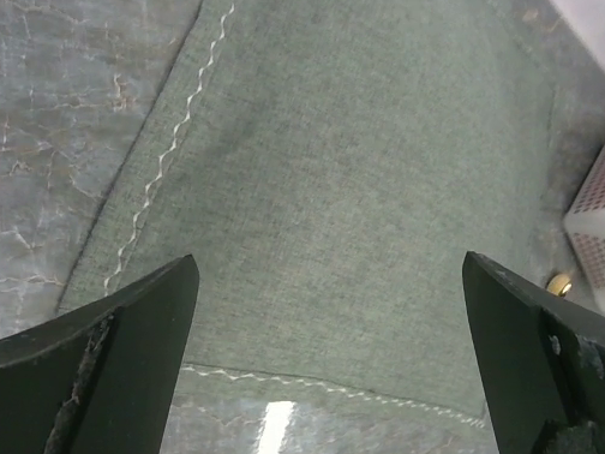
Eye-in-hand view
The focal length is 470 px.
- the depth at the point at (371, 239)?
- I'd estimate 431 mm.
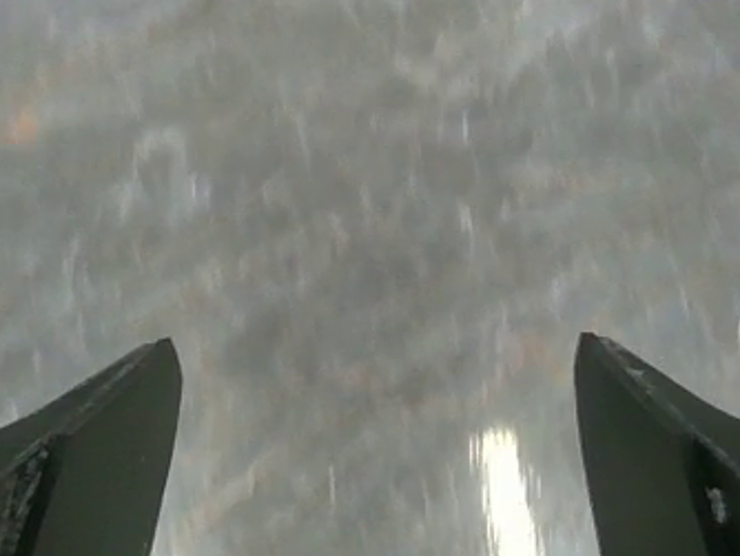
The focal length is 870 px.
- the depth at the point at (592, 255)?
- I'd estimate 387 mm.
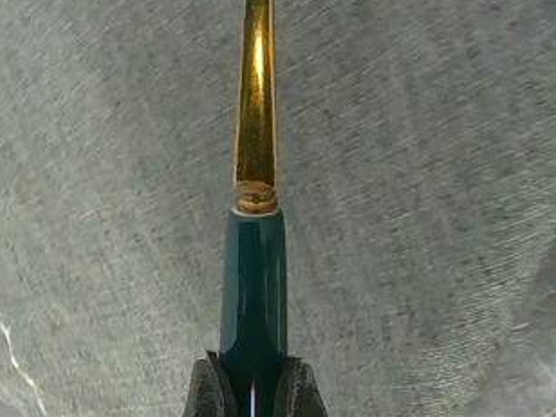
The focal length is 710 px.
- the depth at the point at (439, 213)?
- I'd estimate 158 mm.
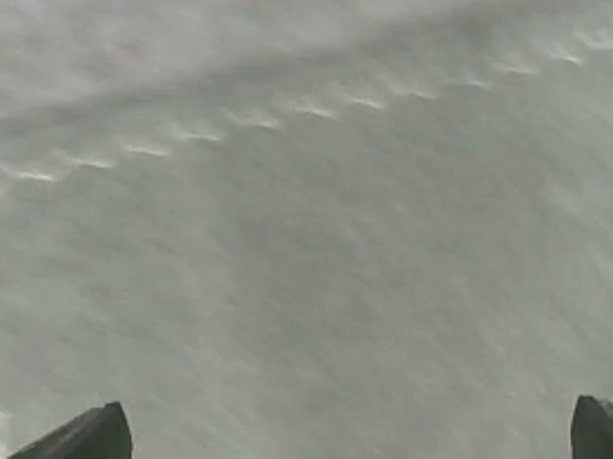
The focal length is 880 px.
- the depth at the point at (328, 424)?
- I'd estimate 356 mm.
